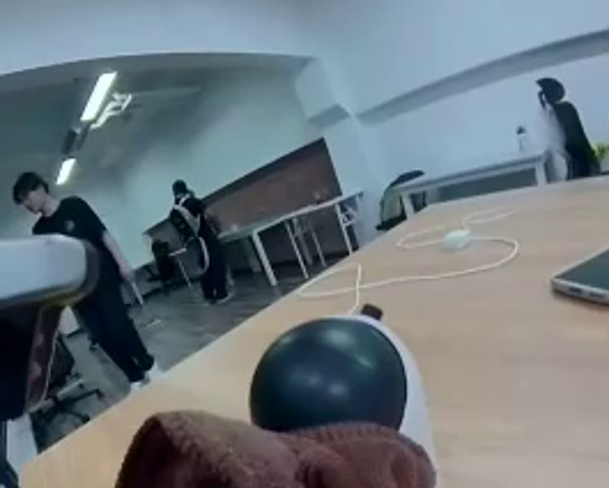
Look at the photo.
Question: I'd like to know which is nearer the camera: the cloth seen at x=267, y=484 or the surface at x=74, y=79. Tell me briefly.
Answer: The cloth seen at x=267, y=484 is closer.

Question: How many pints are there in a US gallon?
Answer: Eight pints

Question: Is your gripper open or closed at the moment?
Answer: I can't tell from this view.

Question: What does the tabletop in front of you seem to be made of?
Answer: Wood, or a wood-look laminate

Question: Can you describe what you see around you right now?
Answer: I'm looking across a light wooden table with a brown fuzzy cloth, a rounded black and white object, a white cable and a phone-like device on it. Beyond it is a room with pale walls, more tables and ceiling lights. A person in dark clothes stands on the left, and there are other dark-clothed figures further back.

